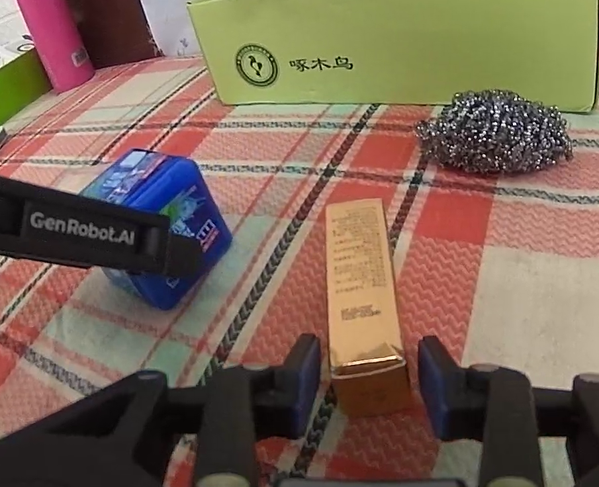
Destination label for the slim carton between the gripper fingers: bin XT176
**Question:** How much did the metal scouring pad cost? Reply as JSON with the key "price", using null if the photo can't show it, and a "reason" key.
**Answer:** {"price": null, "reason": "The photo can't show what the scouring pad cost."}

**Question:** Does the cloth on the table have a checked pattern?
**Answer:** Yes, it does.

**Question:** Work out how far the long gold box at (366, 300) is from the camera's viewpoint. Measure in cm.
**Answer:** About 16 centimetres

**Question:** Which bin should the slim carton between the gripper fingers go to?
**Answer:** The slim carton should go to bin XT176.

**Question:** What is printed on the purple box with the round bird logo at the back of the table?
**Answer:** The box is green, with Chinese characters (啄木鸟).

